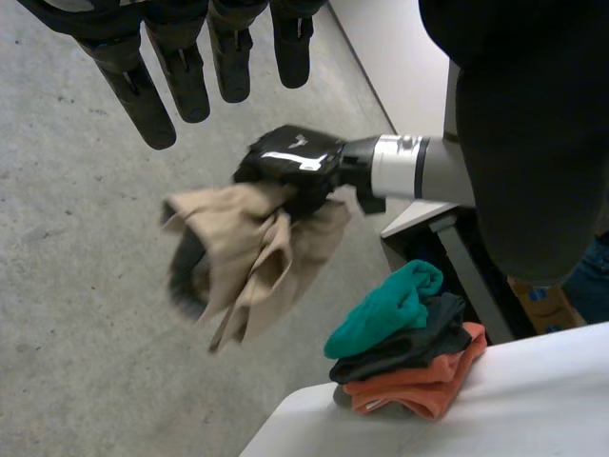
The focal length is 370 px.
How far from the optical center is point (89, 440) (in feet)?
1.944

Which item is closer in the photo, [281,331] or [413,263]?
[413,263]

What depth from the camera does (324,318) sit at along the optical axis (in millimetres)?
1197

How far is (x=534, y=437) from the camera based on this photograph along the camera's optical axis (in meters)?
0.453

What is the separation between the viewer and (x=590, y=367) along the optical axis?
20.25 inches

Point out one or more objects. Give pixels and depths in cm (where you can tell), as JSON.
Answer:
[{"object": "beige cloth", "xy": [256, 248]}, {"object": "tabletop", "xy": [495, 419], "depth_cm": 51.2}]

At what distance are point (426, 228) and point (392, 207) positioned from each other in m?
0.270

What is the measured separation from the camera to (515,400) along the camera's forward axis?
52.8cm

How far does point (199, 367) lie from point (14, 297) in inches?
14.29

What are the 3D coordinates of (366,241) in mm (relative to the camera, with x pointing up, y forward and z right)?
(-43, 1658, 272)

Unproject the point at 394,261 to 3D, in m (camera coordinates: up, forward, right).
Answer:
(-0.144, 1.812, 0.431)

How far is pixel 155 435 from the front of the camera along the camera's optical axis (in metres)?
0.670

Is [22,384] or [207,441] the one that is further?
[207,441]

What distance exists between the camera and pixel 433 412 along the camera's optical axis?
1.792ft

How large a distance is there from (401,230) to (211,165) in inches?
42.49

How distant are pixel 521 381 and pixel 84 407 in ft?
2.264

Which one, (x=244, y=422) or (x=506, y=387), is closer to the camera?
(x=506, y=387)

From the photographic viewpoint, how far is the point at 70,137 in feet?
2.514
